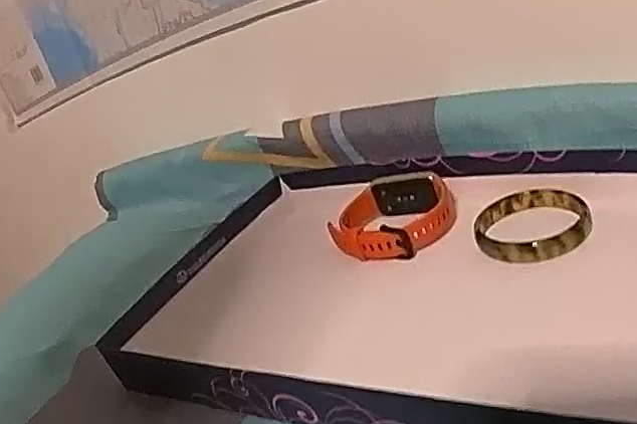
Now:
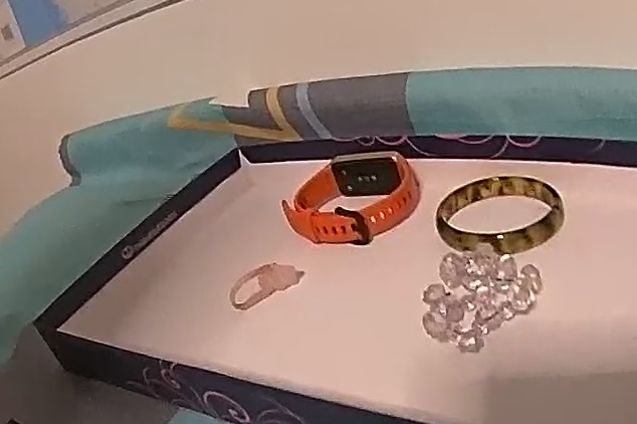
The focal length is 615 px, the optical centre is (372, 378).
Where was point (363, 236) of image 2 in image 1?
[407, 251]
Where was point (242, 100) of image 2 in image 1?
[276, 131]
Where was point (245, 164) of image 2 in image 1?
[286, 191]
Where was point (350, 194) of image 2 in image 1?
[390, 213]
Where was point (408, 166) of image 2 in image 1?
[444, 184]
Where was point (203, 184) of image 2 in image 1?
[248, 211]
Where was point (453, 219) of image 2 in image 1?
[490, 231]
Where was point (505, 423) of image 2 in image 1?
[551, 403]
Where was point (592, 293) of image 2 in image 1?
[623, 289]
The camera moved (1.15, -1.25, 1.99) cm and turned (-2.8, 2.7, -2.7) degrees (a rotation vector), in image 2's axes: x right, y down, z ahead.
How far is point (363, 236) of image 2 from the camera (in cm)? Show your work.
In image 1: (407, 251)
Lens distortion: small
Without the rotation = (407, 251) rotated by (2.8, -2.7, 2.7) degrees = (385, 221)
Parallax in x = 385 - 363 = 22 px
Pixels from centre = 385 - 372 = 13 px
Depth = (focal length · move right - pixels from centre · move ahead) / parallax = (615 · 1.15 - 13 · 1.99) / 22 = (707.25 - 25.87) / 22 = 681.38 / 22 = 31.0 cm
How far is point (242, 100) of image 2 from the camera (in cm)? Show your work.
In image 1: (276, 131)
Lens distortion: too large to triangulate
Estimated depth ≈ 45.1 cm
